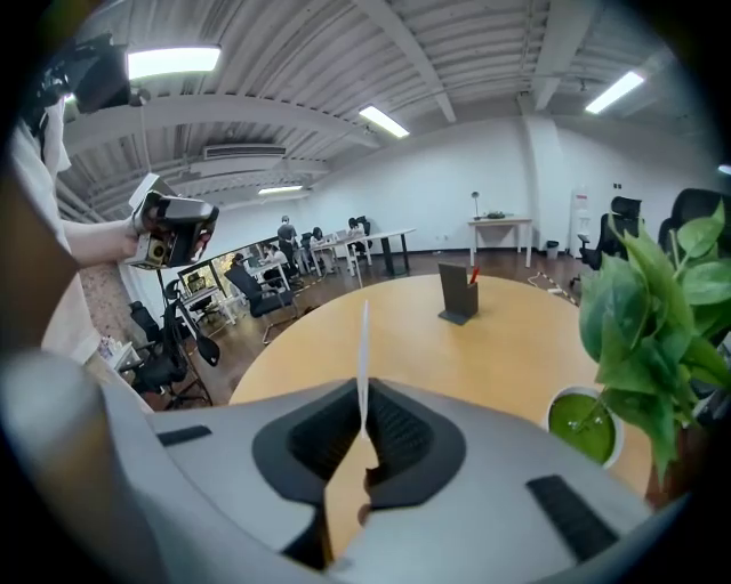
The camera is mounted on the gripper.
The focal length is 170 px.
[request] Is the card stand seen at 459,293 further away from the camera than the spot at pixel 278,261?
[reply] no
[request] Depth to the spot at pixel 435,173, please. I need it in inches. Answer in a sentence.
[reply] From the lens, the spot at pixel 435,173 is about 117.3 inches away.
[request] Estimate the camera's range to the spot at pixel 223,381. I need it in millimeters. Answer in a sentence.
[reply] In camera coordinates, the spot at pixel 223,381 has a depth of 1409 millimeters.
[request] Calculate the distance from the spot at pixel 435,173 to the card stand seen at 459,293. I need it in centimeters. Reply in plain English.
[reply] Straight-line distance, the spot at pixel 435,173 to the card stand seen at 459,293: 371.6 centimeters.
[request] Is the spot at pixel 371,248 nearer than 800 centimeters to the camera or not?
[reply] yes
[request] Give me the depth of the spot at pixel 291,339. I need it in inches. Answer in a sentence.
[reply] Measured from the camera, the spot at pixel 291,339 is 22.1 inches away.
